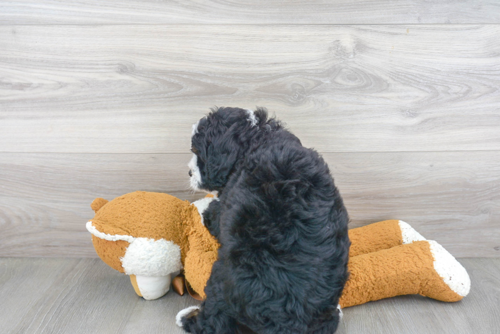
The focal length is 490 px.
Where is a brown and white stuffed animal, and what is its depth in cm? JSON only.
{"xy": [194, 253], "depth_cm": 68.4}
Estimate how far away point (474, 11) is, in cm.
74.6
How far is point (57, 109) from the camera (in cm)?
78.8
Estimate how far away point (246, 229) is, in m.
0.56
